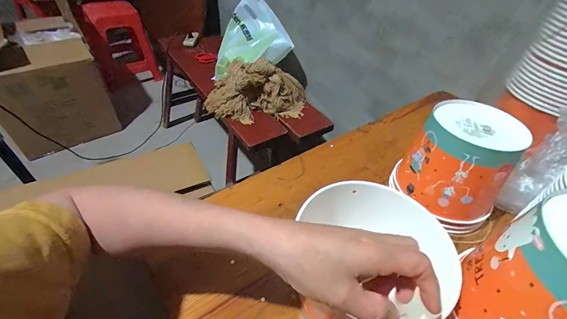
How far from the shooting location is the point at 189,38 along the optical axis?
1355 mm

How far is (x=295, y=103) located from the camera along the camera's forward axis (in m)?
1.045

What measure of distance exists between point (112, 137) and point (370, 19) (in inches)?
60.46

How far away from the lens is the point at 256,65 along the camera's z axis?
920mm

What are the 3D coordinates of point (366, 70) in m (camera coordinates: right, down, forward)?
(0.303, -0.325, 1.020)

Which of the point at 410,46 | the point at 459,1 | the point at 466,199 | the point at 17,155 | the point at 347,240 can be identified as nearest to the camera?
the point at 347,240

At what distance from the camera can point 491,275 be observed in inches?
10.29

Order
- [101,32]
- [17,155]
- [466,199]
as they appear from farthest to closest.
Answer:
1. [101,32]
2. [17,155]
3. [466,199]

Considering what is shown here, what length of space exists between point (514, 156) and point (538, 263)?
0.652 ft

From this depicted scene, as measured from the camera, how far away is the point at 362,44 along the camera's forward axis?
0.991 metres

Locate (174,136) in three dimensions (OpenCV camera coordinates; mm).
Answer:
(-639, -132, 1627)

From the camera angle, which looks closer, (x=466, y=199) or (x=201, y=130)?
(x=466, y=199)

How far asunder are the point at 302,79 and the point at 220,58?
0.382m

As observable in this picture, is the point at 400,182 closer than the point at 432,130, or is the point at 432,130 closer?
the point at 432,130

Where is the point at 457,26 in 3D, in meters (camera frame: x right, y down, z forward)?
(0.495, -0.380, 0.794)

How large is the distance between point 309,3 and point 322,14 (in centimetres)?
7.7

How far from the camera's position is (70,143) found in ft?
5.078

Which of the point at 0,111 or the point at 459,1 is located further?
the point at 0,111

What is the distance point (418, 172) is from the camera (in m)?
0.441

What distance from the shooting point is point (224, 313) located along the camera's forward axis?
35.3 centimetres

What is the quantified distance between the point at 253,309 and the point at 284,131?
0.682 metres

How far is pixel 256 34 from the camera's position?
3.759ft

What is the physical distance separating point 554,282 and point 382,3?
902 mm
